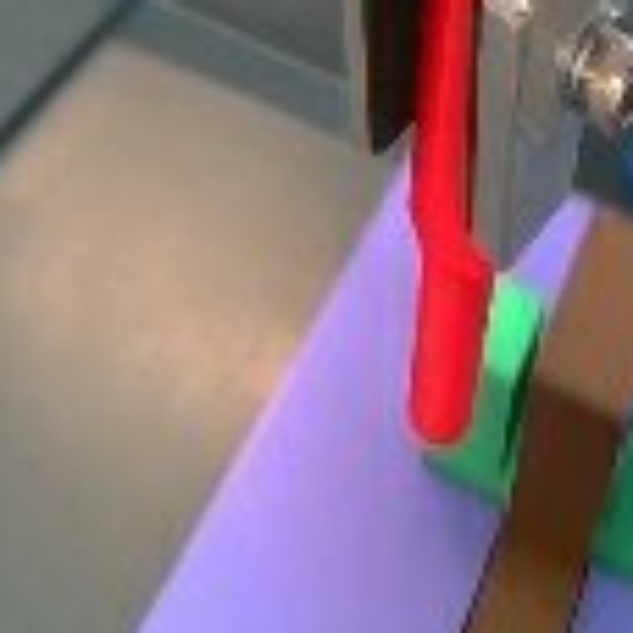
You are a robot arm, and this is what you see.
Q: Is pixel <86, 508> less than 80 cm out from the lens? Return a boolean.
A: true
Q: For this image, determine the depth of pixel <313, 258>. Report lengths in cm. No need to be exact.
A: 45
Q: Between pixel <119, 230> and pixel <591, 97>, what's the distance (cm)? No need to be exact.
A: 38
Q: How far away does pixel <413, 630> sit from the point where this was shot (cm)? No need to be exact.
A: 29
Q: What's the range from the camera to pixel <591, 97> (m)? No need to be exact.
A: 0.11
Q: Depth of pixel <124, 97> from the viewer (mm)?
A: 524
